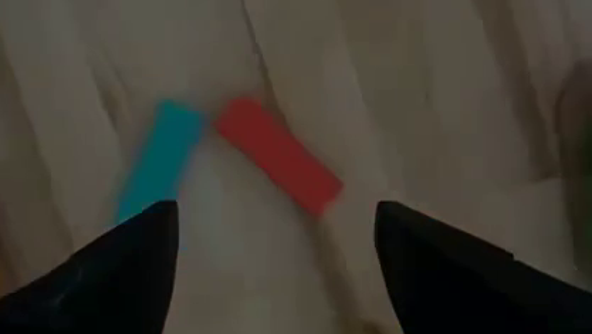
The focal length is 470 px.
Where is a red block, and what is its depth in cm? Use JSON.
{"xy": [247, 124], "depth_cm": 25.3}
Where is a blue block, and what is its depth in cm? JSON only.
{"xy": [152, 184], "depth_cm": 25.0}
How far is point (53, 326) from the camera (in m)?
0.05
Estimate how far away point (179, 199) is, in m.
0.27
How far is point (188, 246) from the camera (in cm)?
26.8
